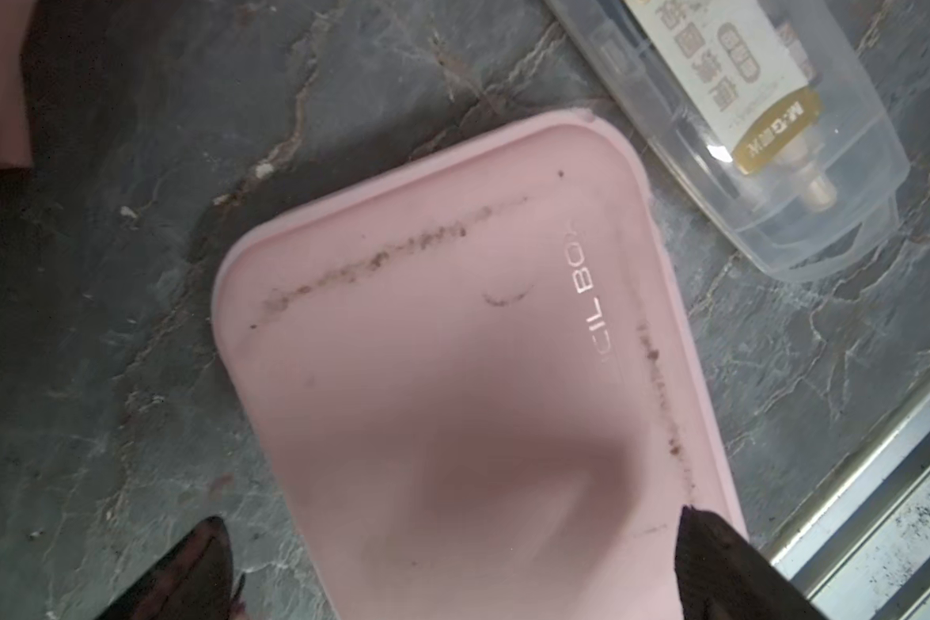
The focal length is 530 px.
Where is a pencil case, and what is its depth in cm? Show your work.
Pixel: (444, 377)
Endpoints: (294, 526), (712, 407)
Size in the image = √((712 − 294)² + (526 − 407)²) = 435 px
Real size ≈ 9.4 cm
Depth = focal length × real size ÷ size in the image = 530 × 9.4 ÷ 435 = 11.5 cm
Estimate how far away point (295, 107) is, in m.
0.12
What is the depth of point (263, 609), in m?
0.14
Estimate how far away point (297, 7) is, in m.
0.12
